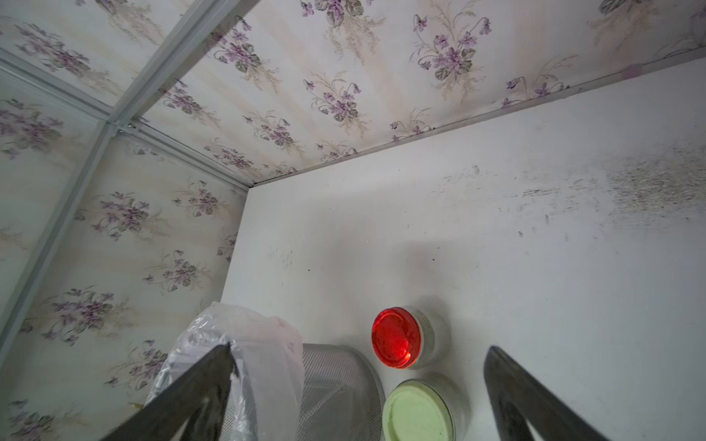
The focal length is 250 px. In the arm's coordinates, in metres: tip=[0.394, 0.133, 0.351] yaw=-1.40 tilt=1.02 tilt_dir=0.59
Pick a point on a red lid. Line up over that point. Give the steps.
Red lid: at (395, 328)
Where the gripper would land: (489, 347)
Error right in the image ≈ -0.081 m
Error up in the image ≈ 0.020 m
Image right, in the arm's axes = (cos(yaw), sin(yaw)) = (cos(-1.40), sin(-1.40)) = (0.170, -0.985)
Image up, in the arm's axes = (-sin(yaw), cos(yaw)) = (0.985, 0.170)
Move = error right * image right + error up * image up = -0.081 * (0.170, -0.985) + 0.020 * (0.985, 0.170) = (0.006, 0.083) m
New position = tip + move = (0.394, 0.133) + (0.006, 0.083) = (0.400, 0.216) m
Length of the move = sqrt(0.006^2 + 0.083^2) = 0.083 m
Lined up before moving (within 0.02 m)? 0.083 >= 0.02, so no
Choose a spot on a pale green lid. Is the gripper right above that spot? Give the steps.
Pale green lid: at (415, 411)
Where the gripper would land: (489, 347)
Error right in the image ≈ -0.079 m
Error up in the image ≈ -0.064 m
Image right, in the arm's axes = (cos(yaw), sin(yaw)) = (cos(-1.40), sin(-1.40)) = (0.170, -0.985)
Image up, in the arm's axes = (-sin(yaw), cos(yaw)) = (0.985, 0.170)
Move = error right * image right + error up * image up = -0.079 * (0.170, -0.985) + (-0.064) * (0.985, 0.170) = (-0.076, 0.067) m
New position = tip + move = (0.394, 0.133) + (-0.076, 0.067) = (0.318, 0.200) m
Length of the move = sqrt((-0.076)^2 + 0.067^2) = 0.101 m
Lined up (within 0.02 m)? 0.101 >= 0.02, so no
